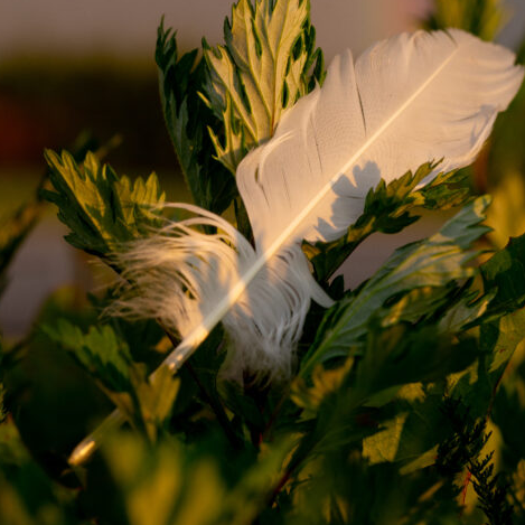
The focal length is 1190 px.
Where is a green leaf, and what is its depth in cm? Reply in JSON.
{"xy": [262, 65], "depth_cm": 27.9}
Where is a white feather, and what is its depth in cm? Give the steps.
Location: (318, 188)
Edge pixels: (167, 359), (479, 40)
Size in the image = sqrt((479 - 167)^2 + (359 - 40)^2) = 446 px
Actual size ≈ 10.8 cm
Depth = focal length * actual size / size in the image = 1190 * 10.8 / 446 = 28.8 cm
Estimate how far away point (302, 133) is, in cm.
28.9
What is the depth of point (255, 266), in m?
0.28
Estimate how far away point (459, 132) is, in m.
0.30
